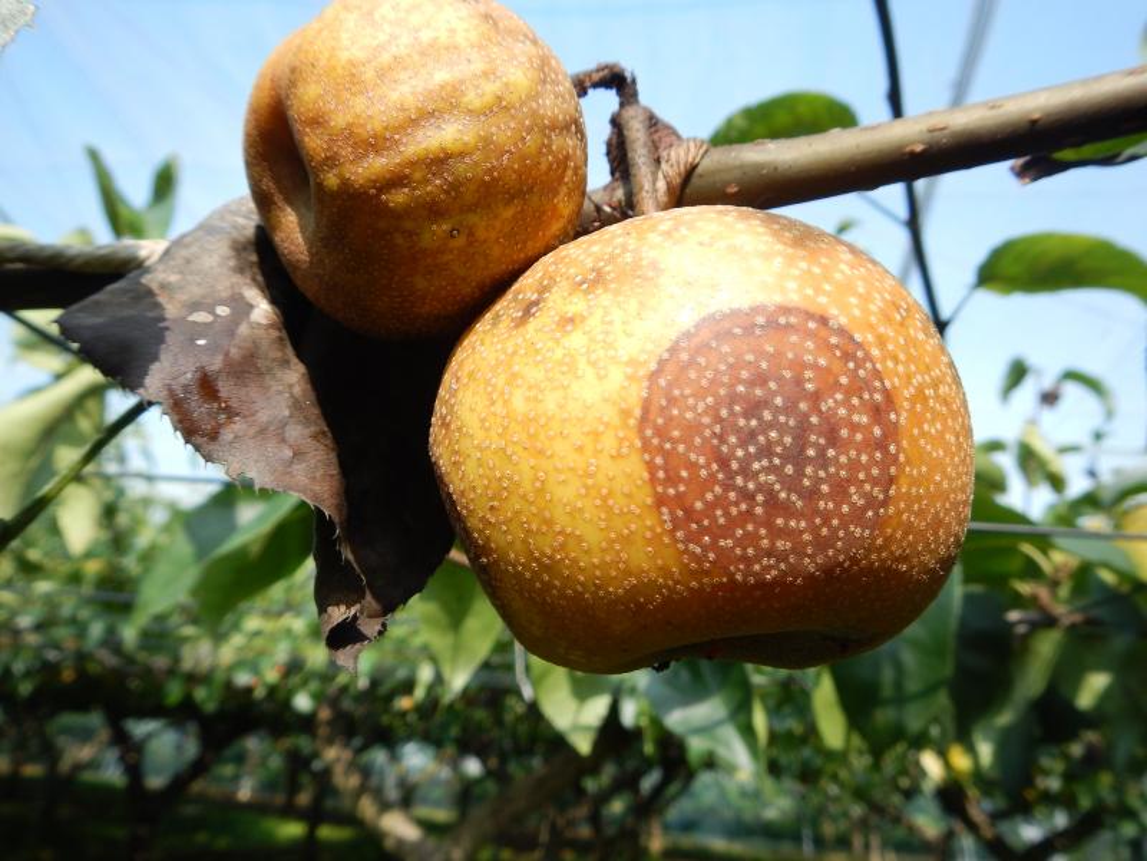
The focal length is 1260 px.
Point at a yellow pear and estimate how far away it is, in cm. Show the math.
Location: (706, 448)
Edge pixels: (430, 444), (968, 452)
Size in the image = √((968 − 430)² + (452 − 444)²) = 538 px
Actual size ≈ 8.7 cm
Depth = focal length × actual size / size in the image = 1260 × 8.7 / 538 = 20.4 cm
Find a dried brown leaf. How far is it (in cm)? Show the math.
Location: (284, 409)
Edge pixels: (159, 263), (430, 573)
Size in the image = √((430 − 159)² + (573 − 263)²) = 412 px
Actual size ≈ 7.6 cm
Depth = focal length × actual size / size in the image = 1260 × 7.6 / 412 = 23.2 cm
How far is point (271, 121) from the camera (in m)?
0.24
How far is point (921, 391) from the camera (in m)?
0.21
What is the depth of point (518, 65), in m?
0.22
